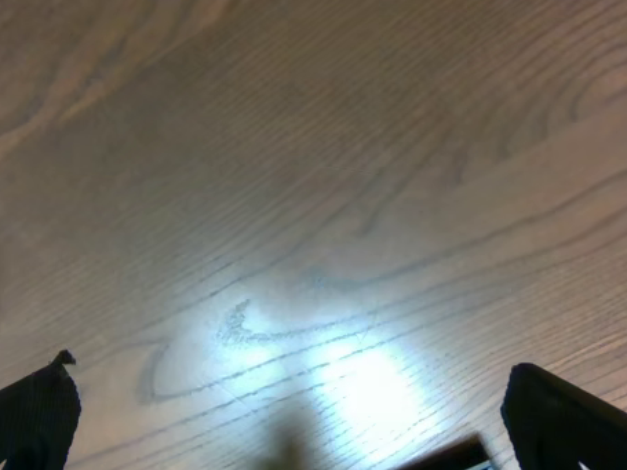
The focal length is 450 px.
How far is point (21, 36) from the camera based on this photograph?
0.29m

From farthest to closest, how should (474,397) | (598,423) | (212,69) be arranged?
1. (474,397)
2. (212,69)
3. (598,423)

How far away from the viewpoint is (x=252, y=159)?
1.044 ft

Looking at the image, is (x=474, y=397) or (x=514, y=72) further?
(x=474, y=397)

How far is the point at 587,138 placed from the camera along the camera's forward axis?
12.67 inches

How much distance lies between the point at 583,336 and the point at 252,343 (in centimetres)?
26.0

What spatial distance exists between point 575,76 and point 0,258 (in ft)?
1.44

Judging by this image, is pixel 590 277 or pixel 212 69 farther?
pixel 590 277

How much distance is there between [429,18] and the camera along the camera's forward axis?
29.9 cm

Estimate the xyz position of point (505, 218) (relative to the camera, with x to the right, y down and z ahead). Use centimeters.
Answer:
(13.9, -1.2, 33.5)

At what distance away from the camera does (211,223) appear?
0.33 metres

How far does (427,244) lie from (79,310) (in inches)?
10.87

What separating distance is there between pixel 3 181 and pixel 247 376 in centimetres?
23.9

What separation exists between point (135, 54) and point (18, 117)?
0.321 feet

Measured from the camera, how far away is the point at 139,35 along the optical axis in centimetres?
29.5

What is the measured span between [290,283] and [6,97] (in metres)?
0.24

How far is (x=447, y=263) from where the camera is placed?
0.34m

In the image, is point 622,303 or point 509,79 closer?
point 509,79

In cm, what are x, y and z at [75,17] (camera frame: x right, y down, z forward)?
(-16.1, -14.7, 29.0)

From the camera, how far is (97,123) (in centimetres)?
30.9

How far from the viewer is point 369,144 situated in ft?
1.04

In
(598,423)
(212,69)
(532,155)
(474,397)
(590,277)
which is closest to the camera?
(598,423)

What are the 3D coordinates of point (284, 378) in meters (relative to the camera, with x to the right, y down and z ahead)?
(-0.024, 0.117, 0.363)
